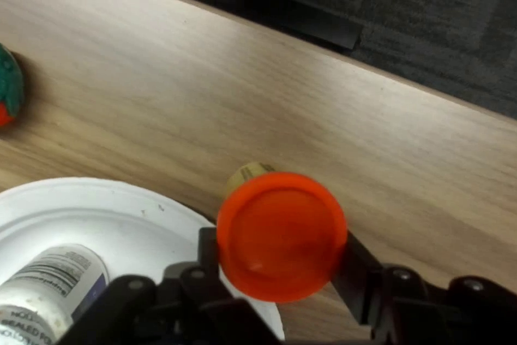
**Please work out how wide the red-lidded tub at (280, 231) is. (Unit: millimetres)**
About 49 millimetres across.

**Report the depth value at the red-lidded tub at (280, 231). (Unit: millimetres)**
The red-lidded tub at (280, 231) sits about 153 millimetres away.

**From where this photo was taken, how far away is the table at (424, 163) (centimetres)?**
Roughly 21.5 centimetres.

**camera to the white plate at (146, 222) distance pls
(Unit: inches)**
It's about 8.4 inches away.

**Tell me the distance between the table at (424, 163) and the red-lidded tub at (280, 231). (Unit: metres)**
The distance is about 0.113 metres.

